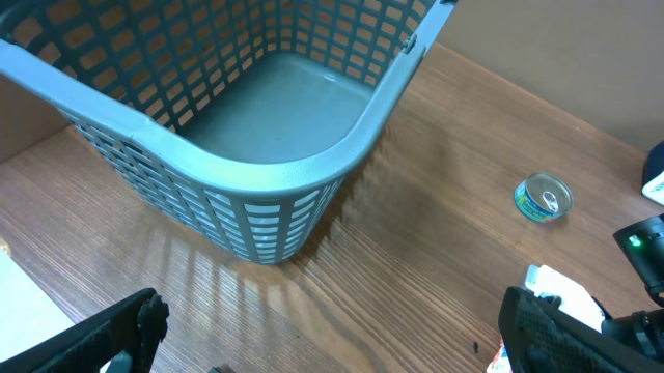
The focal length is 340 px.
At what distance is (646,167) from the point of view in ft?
1.984

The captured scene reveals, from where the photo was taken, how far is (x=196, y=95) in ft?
1.574

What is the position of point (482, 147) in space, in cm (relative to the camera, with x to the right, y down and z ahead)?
(26.4, -7.0, 59.0)

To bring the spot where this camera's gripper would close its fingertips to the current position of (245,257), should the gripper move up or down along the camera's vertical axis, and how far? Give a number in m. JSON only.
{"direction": "down", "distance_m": 0.043}

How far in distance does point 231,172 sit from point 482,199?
0.466 m

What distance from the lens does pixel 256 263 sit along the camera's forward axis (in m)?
0.387

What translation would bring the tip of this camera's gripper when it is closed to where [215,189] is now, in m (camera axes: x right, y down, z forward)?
(-0.054, -0.033, 0.061)

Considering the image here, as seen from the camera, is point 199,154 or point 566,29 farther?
point 566,29

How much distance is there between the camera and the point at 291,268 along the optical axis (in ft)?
1.399

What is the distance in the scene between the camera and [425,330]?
1.342 feet

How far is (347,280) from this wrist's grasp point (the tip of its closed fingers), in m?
0.345

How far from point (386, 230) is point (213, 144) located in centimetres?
27.2

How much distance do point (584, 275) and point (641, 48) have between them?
1.322ft

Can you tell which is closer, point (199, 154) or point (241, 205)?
point (199, 154)

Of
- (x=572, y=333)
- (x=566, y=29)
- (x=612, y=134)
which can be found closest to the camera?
(x=572, y=333)

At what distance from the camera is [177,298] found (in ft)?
1.281

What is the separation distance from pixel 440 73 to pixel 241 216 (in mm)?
590

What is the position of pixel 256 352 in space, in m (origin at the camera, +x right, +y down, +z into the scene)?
(-0.084, 0.184, 0.372)

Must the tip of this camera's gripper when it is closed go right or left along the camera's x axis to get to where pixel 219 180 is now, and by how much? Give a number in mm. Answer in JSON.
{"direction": "left", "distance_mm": 52}

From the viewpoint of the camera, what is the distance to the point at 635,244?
0.953 ft

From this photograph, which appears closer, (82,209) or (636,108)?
(82,209)

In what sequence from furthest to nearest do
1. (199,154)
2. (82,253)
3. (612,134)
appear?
1. (612,134)
2. (82,253)
3. (199,154)

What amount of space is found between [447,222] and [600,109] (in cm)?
44.1

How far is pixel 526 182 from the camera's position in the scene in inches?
20.38

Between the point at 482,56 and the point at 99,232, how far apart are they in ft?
2.513

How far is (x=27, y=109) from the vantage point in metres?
0.430

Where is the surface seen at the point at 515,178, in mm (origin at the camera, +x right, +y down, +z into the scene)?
(306, -14, 561)
